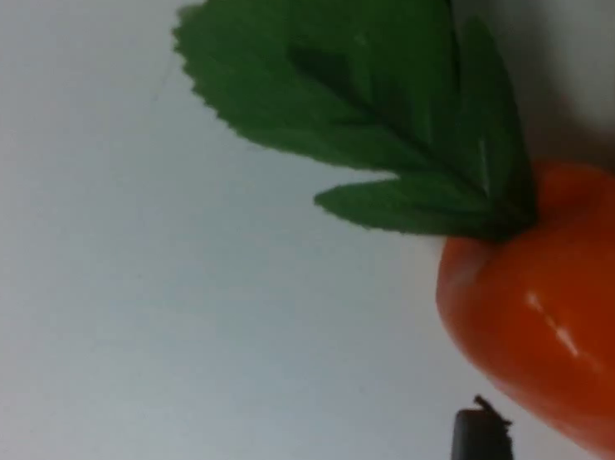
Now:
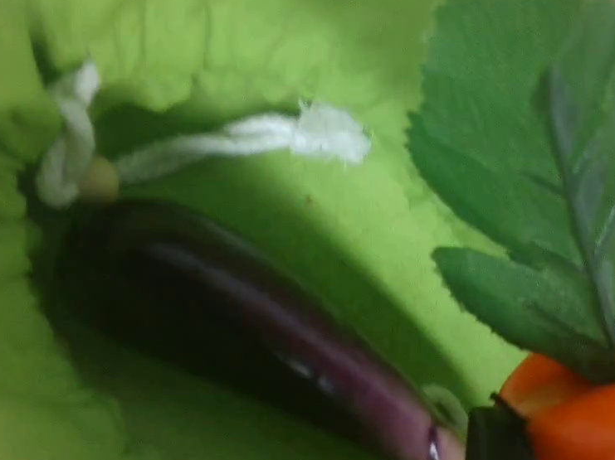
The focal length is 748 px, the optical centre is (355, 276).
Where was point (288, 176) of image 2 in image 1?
out of view
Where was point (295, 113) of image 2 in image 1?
out of view
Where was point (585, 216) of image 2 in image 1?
moved
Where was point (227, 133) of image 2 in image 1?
out of view
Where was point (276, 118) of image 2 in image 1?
out of view
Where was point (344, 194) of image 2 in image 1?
out of view
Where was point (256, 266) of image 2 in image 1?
out of view
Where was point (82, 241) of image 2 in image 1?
out of view
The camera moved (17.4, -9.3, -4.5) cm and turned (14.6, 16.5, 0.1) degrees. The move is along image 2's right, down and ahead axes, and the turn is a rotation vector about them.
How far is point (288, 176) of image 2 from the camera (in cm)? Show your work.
In image 1: out of view, so can't triangulate
Depth by eye ≈ 25.8 cm
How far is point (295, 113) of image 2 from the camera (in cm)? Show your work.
In image 1: out of view, so can't triangulate
Depth by eye ≈ 24.8 cm
